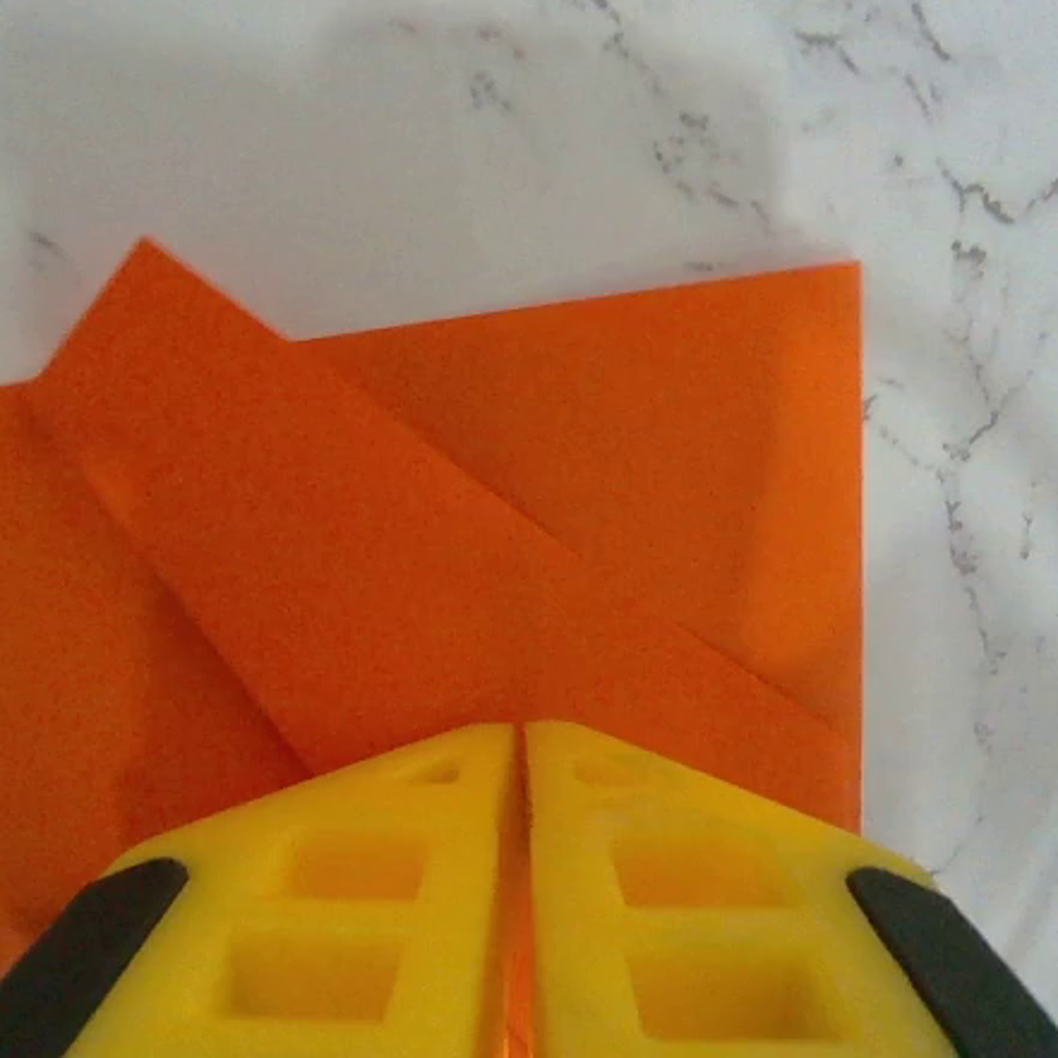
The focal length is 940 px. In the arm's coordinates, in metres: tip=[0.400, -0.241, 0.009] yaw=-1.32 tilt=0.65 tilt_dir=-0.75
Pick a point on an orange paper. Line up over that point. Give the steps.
Orange paper: pixel (591, 524)
Spot straight below the gripper: (515, 770)
Error right in the picture ≈ 0.006 m
Error up in the picture ≈ 0.025 m
Picture right, in the arm's axes = (cos(yaw), sin(yaw)) = (cos(-1.32), sin(-1.32)) = (0.248, -0.969)
Picture up, in the arm's axes = (-sin(yaw), cos(yaw)) = (0.969, 0.248)
Move = error right · picture right + error up · picture up = 0.006 · (0.248, -0.969) + 0.025 · (0.969, 0.248) = (0.026, 0.000) m
Goal = tip + move = (0.400, -0.241) + (0.026, 0.000) = (0.426, -0.241) m
Distance to move = √(0.026² + 0.000²) = 0.026 m
Lined up before the move (within 0.02 m)? 0.026 ≥ 0.02, so no
